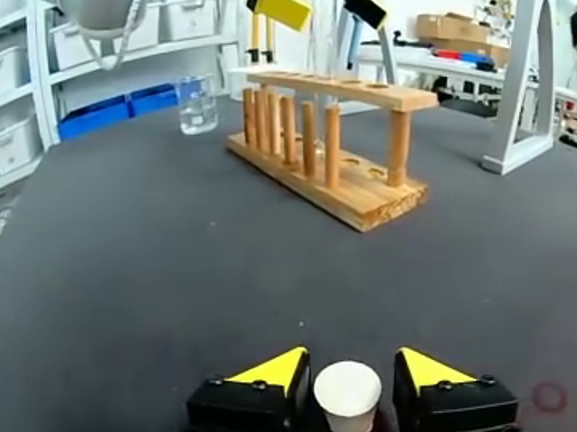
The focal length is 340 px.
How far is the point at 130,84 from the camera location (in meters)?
2.03

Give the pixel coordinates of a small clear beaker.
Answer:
[199,103]

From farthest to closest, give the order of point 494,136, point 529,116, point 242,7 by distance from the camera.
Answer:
point 242,7
point 529,116
point 494,136

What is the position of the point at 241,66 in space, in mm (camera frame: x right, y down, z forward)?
(-306, -872, 1843)

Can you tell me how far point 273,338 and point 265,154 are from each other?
21.2 cm

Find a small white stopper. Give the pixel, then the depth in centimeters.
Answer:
[348, 399], 8.9 centimeters

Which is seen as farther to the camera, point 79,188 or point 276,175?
point 79,188

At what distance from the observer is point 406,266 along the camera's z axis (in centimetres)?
18.0

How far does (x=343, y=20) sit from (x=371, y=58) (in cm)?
211.9

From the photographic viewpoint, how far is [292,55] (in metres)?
2.52

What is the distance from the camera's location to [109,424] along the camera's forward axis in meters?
0.11

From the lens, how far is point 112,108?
60.91 inches

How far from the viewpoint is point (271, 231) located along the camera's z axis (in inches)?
8.95

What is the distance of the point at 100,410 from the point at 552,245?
27.6 cm

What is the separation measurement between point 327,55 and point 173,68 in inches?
88.72

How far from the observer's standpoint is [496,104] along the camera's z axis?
9.577ft

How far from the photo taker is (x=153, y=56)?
6.629ft

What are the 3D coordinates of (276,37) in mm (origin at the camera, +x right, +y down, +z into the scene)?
(-148, -1388, 2389)

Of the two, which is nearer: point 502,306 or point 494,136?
point 502,306
